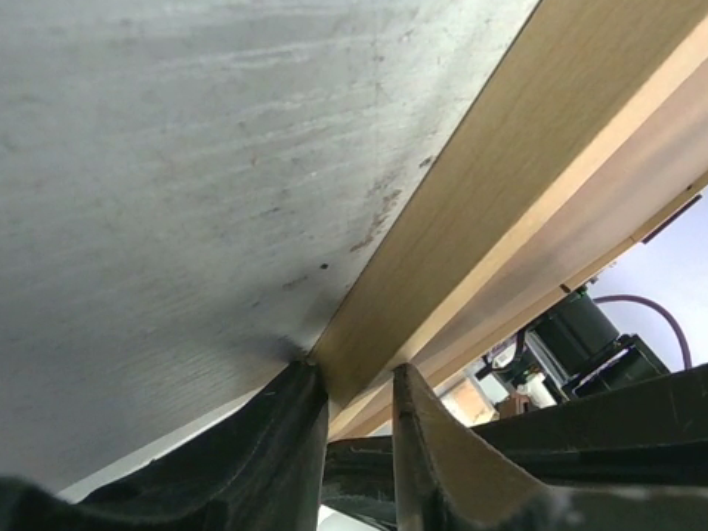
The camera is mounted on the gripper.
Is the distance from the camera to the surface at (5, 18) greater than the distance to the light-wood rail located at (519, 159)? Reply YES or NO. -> NO.
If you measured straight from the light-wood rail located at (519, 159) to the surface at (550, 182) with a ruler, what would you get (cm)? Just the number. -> 0.5
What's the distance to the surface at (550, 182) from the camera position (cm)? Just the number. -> 7.9
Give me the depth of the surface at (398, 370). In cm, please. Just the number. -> 13.1
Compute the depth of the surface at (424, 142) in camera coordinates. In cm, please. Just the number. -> 8.5
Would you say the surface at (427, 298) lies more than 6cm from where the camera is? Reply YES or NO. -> YES.
